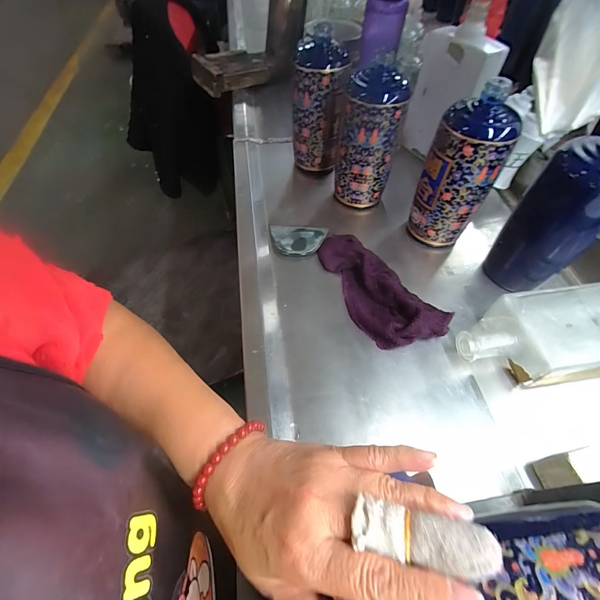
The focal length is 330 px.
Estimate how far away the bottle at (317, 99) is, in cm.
49.8
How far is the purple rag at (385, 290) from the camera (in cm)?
39.7
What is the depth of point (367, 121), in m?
0.41
